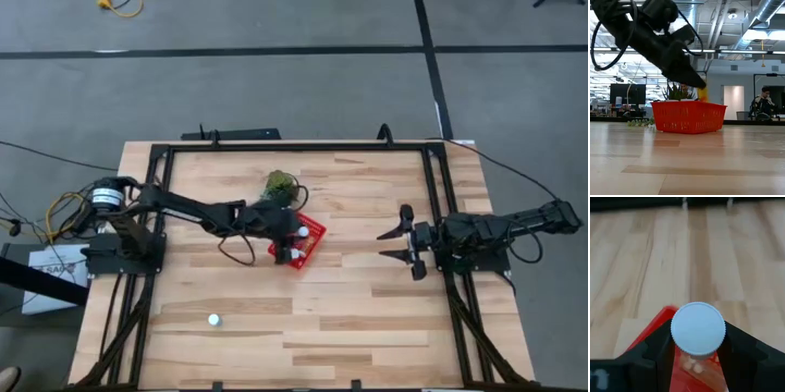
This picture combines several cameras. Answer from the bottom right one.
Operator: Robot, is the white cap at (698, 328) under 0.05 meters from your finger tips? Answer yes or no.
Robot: yes
